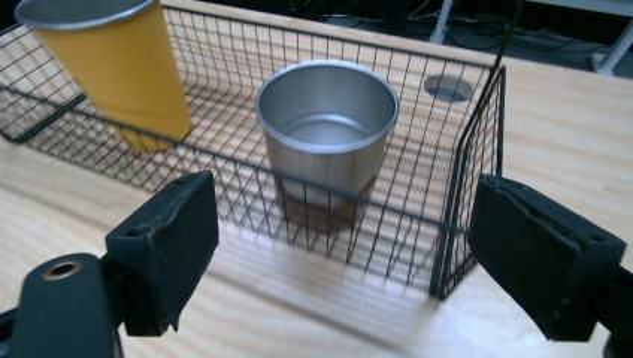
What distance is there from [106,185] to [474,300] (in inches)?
10.82

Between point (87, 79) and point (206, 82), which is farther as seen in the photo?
point (206, 82)

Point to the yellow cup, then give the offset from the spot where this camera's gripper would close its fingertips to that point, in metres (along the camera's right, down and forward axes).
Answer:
[112,61], offset (-0.137, -0.080, 0.091)

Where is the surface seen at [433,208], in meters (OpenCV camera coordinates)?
(0.086, 0.021, 0.236)

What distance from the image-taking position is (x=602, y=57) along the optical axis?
1.44m

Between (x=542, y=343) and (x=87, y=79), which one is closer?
(x=542, y=343)

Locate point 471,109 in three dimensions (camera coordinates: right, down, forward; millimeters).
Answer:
(148, -66, 308)

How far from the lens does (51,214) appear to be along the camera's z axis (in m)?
0.24

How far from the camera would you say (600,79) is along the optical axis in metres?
0.34

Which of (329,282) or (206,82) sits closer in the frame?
(329,282)

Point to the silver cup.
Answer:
[326, 134]

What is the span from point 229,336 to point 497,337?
0.15 metres

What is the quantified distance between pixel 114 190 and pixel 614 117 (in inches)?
17.31

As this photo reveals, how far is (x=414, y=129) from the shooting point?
0.29 meters

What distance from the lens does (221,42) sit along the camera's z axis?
15.42 inches

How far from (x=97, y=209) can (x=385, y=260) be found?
21.2 cm

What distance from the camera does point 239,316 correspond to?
0.19 m

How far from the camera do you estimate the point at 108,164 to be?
26.8 cm

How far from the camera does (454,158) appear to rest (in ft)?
0.87
